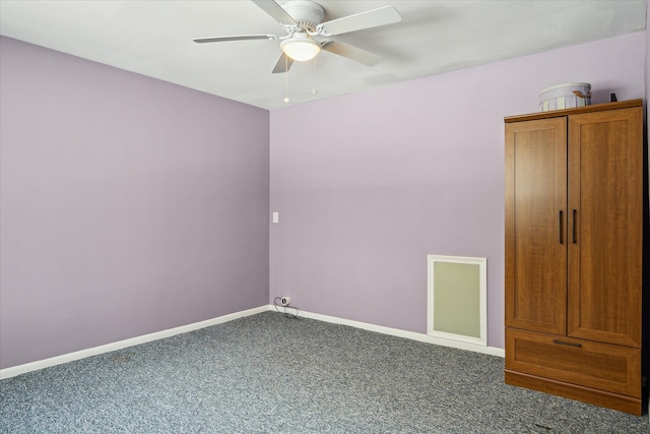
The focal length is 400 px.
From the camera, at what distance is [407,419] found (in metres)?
2.28

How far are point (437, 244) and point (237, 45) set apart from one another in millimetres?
2354

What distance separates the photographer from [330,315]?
4.38 metres

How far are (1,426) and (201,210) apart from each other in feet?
7.80

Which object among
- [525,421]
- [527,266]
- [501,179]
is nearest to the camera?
[525,421]

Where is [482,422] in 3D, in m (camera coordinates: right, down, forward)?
(0.88, 1.15, 2.24)

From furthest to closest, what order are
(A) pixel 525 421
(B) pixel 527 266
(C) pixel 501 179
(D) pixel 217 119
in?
(D) pixel 217 119 → (C) pixel 501 179 → (B) pixel 527 266 → (A) pixel 525 421

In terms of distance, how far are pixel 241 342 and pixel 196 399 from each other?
45.7 inches

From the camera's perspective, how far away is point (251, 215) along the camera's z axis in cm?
470

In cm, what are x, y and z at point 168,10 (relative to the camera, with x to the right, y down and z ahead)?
(-96, -126, 246)

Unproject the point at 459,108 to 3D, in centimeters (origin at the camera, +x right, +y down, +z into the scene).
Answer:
(118, -95, 350)

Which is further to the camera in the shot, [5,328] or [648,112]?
[5,328]

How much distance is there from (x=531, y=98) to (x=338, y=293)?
2.57m

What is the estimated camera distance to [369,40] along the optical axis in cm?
289

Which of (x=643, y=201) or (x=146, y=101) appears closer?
(x=643, y=201)

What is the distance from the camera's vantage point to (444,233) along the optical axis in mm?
3592

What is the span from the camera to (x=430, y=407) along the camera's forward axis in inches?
95.5

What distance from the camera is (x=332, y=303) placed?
14.3ft

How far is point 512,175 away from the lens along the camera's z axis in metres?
2.70

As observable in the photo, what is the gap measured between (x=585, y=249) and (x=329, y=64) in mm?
2340

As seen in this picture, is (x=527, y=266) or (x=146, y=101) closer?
(x=527, y=266)

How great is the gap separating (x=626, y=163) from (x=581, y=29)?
1.02 m

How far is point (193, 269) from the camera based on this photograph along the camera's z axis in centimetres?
410
